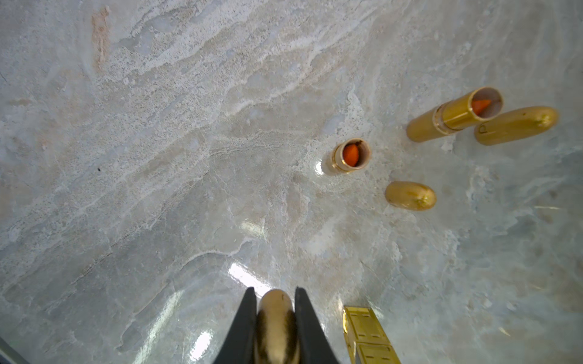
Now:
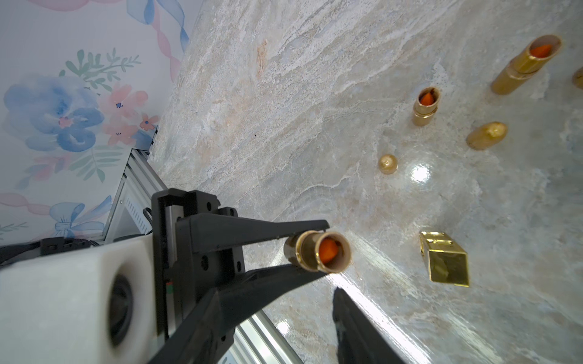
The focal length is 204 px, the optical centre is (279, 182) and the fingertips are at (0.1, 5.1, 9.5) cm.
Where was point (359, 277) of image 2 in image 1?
out of view
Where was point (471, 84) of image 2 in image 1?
[387, 125]
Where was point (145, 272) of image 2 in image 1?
out of view
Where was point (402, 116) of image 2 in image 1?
[315, 157]
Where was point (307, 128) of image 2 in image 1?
[187, 164]
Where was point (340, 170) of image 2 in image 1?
[240, 230]
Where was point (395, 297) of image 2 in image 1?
out of view
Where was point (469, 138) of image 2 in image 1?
[388, 192]
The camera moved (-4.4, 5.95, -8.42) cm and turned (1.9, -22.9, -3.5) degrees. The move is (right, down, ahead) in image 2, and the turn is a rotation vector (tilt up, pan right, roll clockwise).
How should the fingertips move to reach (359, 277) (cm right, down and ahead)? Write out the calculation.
Match in image 1: out of view, so can't triangulate
Estimated depth ≈ 24.7 cm
Right of the camera ≈ 9.8 cm
Down from the camera ≈ 10.8 cm
From the fingertips = (right, down, depth) - fingertips = (9.8, 10.8, 24.7) - (0.1, 5.1, 9.5) = (9.7, 5.7, 15.2) cm
Is that point where the fingertips would close? no
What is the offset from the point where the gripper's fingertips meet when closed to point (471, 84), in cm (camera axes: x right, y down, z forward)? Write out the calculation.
Match in image 1: (387, 125)
Lens distortion: small
Corrected for the turn = (387, 125) rotated by (-1.9, 22.9, 3.5) degrees = (532, 124)
Shift in x = 532 - 471 = 61 px
Pixels from centre = 532 - 279 = 253 px
Depth = (focal length × move right - pixels from centre × move ahead) / shift = (204 × (-4.4) - 253 × (-8.42)) / 61 = (-897.6 - (-2130.26)) / 61 = 1232.66 / 61 = 20.2 cm
Right of the camera ≈ 19.2 cm
Down from the camera ≈ -9.0 cm
From the fingertips = (right, down, depth) - fingertips = (19.2, -9.0, 20.2) - (0.1, 5.1, 9.5) = (19.1, -14.1, 10.7) cm
Is that point where the fingertips would close? no
